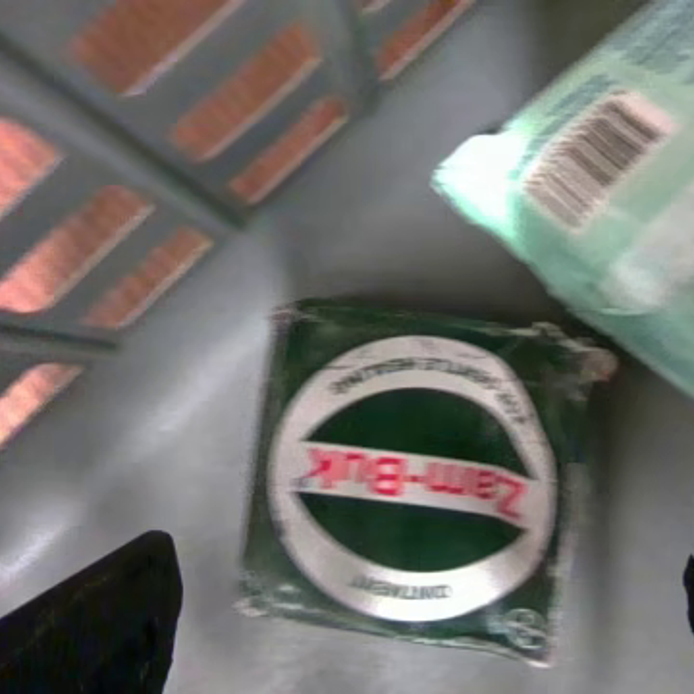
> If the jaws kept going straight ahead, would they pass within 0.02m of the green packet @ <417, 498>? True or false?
True
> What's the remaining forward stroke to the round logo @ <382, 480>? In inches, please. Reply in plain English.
Only counting the approach direction, the round logo @ <382, 480> is forward of the fingertip plane by 1.1in.
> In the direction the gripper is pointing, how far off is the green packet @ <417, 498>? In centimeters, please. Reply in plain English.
To be level with the green packet @ <417, 498>, the gripper must still advance 2.6cm.
